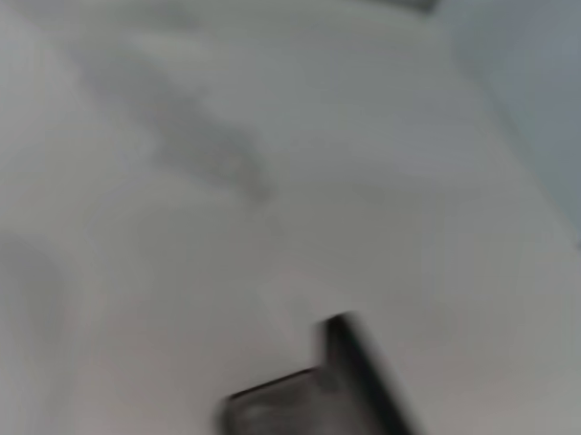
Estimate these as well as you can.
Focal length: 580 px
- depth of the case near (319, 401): 31.2 centimetres
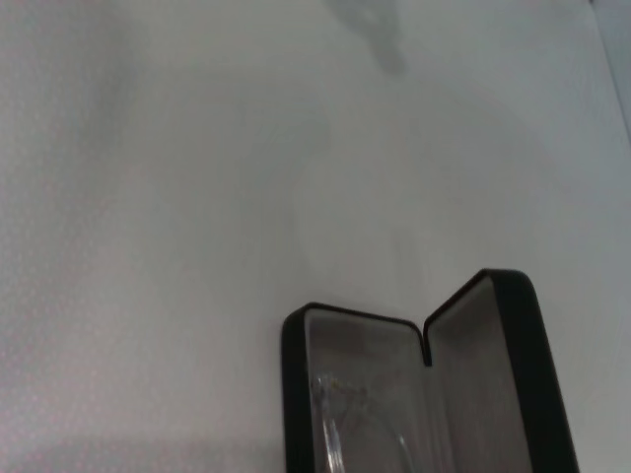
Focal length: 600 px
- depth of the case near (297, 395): 19.6 centimetres
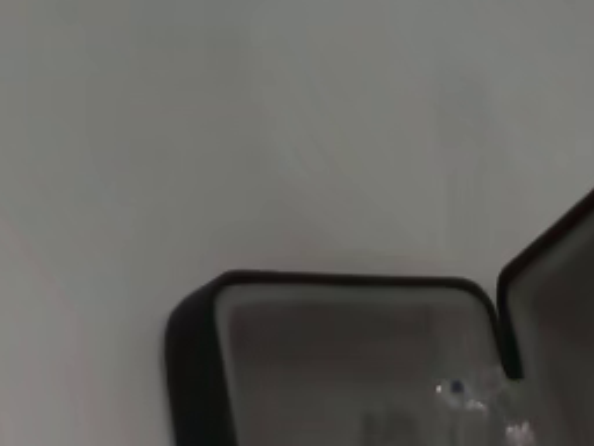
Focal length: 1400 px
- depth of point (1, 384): 19.6 centimetres
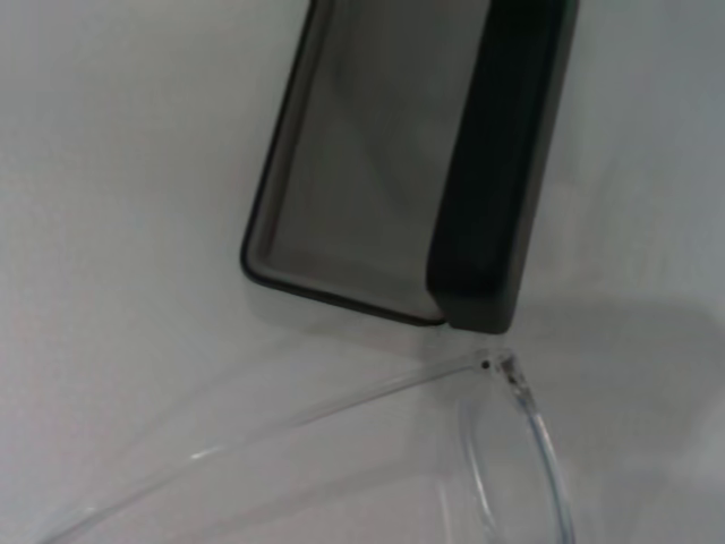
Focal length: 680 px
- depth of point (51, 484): 19.7 centimetres
